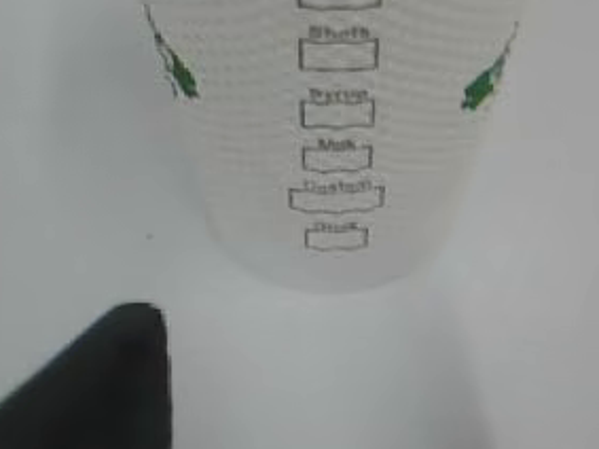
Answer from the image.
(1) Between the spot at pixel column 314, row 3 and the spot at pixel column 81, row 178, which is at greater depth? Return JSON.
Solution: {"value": "spot at pixel column 81, row 178"}
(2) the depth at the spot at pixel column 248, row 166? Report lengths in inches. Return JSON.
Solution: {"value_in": 7.4}
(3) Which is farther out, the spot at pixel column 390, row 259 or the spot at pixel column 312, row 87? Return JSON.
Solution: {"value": "spot at pixel column 390, row 259"}
